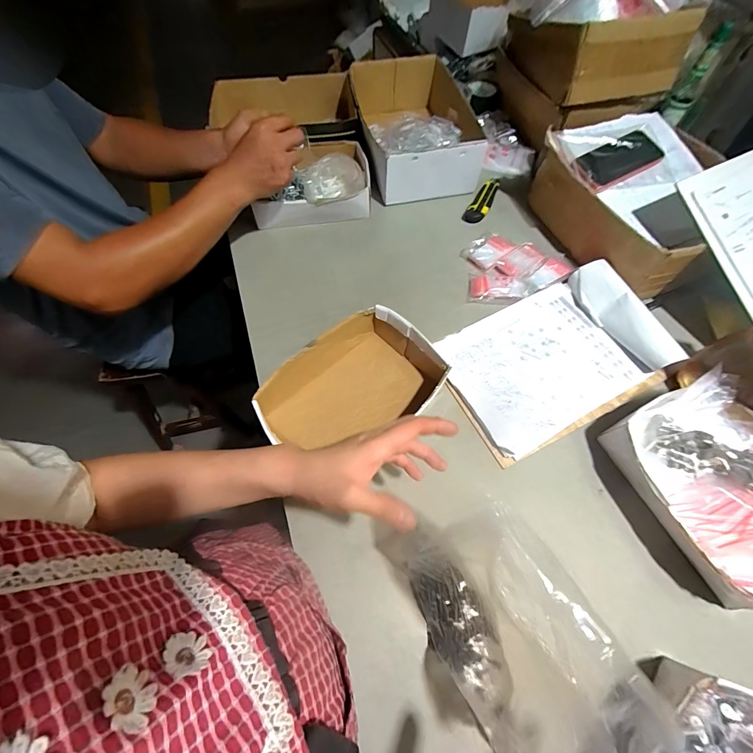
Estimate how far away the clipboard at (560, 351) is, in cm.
53.3
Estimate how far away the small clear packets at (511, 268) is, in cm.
63.0
